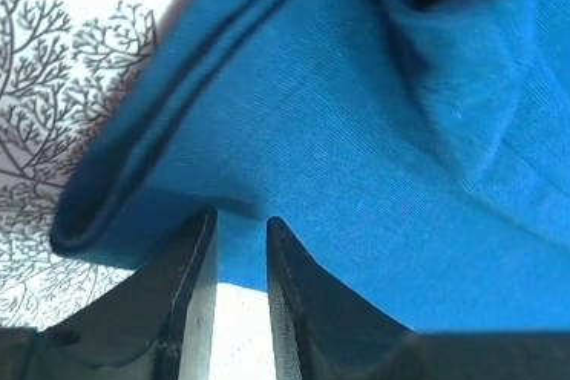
the blue cloth at x=477, y=118 approach depth from the gripper tips (m)	0.014
the blue cloth at x=477, y=118 L/R of the jaws	right
